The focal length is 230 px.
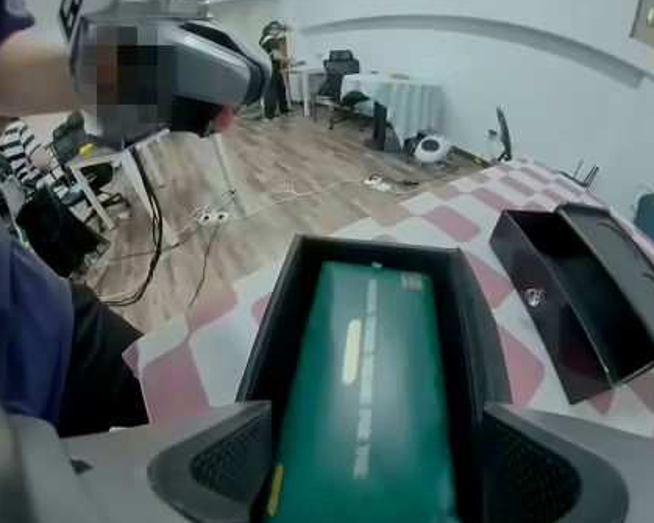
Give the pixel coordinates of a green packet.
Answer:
(369, 400)

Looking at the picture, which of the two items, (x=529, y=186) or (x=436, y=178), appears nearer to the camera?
(x=529, y=186)

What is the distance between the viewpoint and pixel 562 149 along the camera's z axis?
4.565 feet

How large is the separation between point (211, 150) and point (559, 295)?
3.760m

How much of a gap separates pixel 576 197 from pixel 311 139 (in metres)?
2.976

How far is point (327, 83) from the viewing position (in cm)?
319.1

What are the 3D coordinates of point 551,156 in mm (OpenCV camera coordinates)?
(1986, -1051, 1510)

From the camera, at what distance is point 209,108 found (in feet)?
0.523

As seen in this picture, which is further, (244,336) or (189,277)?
(189,277)

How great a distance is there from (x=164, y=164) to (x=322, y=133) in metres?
2.226

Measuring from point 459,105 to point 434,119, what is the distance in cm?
39.5

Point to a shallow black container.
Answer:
(283, 303)

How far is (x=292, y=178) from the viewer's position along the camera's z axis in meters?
2.165

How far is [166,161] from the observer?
3.111 metres

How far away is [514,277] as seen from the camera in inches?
9.25

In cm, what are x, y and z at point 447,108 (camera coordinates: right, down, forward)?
(128.5, -179.6, 226.4)

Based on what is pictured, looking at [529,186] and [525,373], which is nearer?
[525,373]

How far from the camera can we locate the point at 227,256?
4.984ft

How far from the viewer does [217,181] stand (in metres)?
2.317
